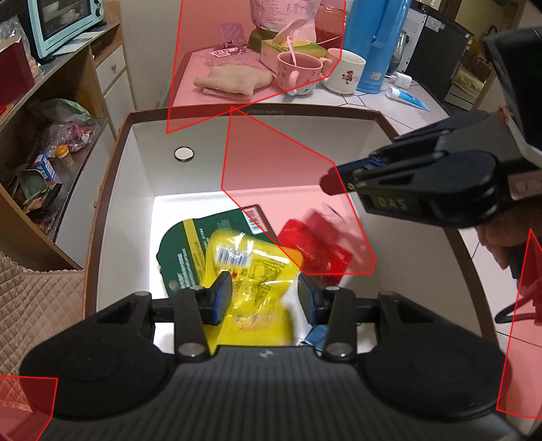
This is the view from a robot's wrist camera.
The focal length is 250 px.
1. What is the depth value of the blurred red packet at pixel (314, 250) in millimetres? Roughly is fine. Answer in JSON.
{"value_mm": 242}
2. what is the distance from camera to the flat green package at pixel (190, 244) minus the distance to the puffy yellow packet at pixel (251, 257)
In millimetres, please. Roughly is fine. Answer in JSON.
{"value_mm": 32}
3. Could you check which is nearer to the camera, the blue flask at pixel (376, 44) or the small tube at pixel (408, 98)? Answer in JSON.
{"value": "blue flask"}
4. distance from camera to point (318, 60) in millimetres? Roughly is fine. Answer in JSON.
{"value_mm": 413}
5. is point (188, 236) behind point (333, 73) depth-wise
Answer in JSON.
{"value": false}
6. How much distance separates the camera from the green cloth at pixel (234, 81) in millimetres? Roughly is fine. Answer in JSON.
{"value_mm": 402}
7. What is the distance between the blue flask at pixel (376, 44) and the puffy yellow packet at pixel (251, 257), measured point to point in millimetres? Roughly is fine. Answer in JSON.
{"value_mm": 511}
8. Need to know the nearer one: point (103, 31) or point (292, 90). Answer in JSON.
{"value": "point (292, 90)"}
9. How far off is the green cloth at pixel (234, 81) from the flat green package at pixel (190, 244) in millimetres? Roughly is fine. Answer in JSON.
{"value_mm": 335}
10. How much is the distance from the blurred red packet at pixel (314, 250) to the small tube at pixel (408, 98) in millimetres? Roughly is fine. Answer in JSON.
{"value_mm": 517}
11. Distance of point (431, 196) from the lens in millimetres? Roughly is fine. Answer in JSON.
{"value_mm": 93}
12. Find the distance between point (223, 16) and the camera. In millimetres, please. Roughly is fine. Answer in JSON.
{"value_mm": 818}
